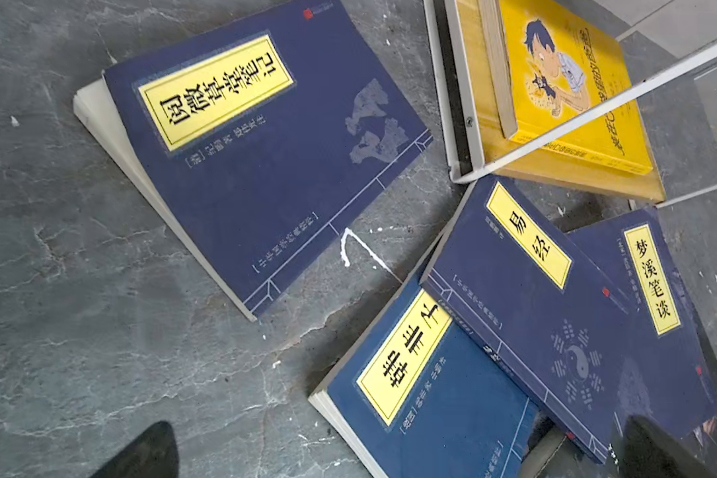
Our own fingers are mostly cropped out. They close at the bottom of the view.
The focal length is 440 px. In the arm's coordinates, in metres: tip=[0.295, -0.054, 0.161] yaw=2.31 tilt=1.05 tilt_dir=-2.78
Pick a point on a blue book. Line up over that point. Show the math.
Blue book: at (418, 400)
Going straight down, the gripper lands at: (220, 447)
Gap right in the image ~ 0.104 m
Gap up in the image ~ 0.020 m
Image right, in the arm's axes = (cos(yaw), sin(yaw)) = (cos(2.31), sin(2.31)) = (-0.674, 0.739)
Image up, in the arm's axes = (-sin(yaw), cos(yaw)) = (-0.739, -0.674)
Move = gap right * image right + gap up * image up = 0.104 * (-0.674, 0.739) + 0.020 * (-0.739, -0.674) = (-0.085, 0.063) m
Target = tip + move = (0.295, -0.054) + (-0.085, 0.063) = (0.210, 0.009) m
Length of the move = sqrt((-0.085)**2 + 0.063**2) = 0.106 m
Already lined up (within 0.02 m)? 0.106 >= 0.02, so no
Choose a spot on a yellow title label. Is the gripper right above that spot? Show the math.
Yellow title label: at (198, 97)
Going straight down, the gripper lands at: (220, 447)
Gap right in the image ~ -0.044 m
Gap up in the image ~ 0.150 m
Image right, in the arm's axes = (cos(yaw), sin(yaw)) = (cos(2.31), sin(2.31)) = (-0.674, 0.739)
Image up, in the arm's axes = (-sin(yaw), cos(yaw)) = (-0.739, -0.674)
Move = gap right * image right + gap up * image up = -0.044 * (-0.674, 0.739) + 0.150 * (-0.739, -0.674) = (-0.081, -0.134) m
Target = tip + move = (0.295, -0.054) + (-0.081, -0.134) = (0.214, -0.188) m
Length of the move = sqrt((-0.081)**2 + (-0.134)**2) = 0.157 m
Lined up (within 0.02 m)? 0.157 >= 0.02, so no
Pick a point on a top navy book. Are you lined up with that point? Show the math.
Top navy book: at (273, 125)
Going straight down, the gripper lands at: (220, 447)
Gap right in the image ~ -0.002 m
Gap up in the image ~ 0.156 m
Image right, in the arm's axes = (cos(yaw), sin(yaw)) = (cos(2.31), sin(2.31)) = (-0.674, 0.739)
Image up, in the arm's axes = (-sin(yaw), cos(yaw)) = (-0.739, -0.674)
Move = gap right * image right + gap up * image up = -0.002 * (-0.674, 0.739) + 0.156 * (-0.739, -0.674) = (-0.114, -0.107) m
Target = tip + move = (0.295, -0.054) + (-0.114, -0.107) = (0.181, -0.161) m
Length of the move = sqrt((-0.114)**2 + (-0.107)**2) = 0.156 m
Lined up (within 0.02 m)? 0.156 >= 0.02, so no
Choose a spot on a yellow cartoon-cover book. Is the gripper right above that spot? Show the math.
Yellow cartoon-cover book: at (559, 70)
Going straight down, the gripper lands at: (220, 447)
Gap right in the image ~ 0.238 m
Gap up in the image ~ 0.283 m
Image right, in the arm's axes = (cos(yaw), sin(yaw)) = (cos(2.31), sin(2.31)) = (-0.674, 0.739)
Image up, in the arm's axes = (-sin(yaw), cos(yaw)) = (-0.739, -0.674)
Move = gap right * image right + gap up * image up = 0.238 * (-0.674, 0.739) + 0.283 * (-0.739, -0.674) = (-0.370, -0.015) m
Target = tip + move = (0.295, -0.054) + (-0.370, -0.015) = (-0.075, -0.069) m
Length of the move = sqrt((-0.370)**2 + (-0.015)**2) = 0.370 m
Lined up (within 0.02 m)? 0.370 >= 0.02, so no
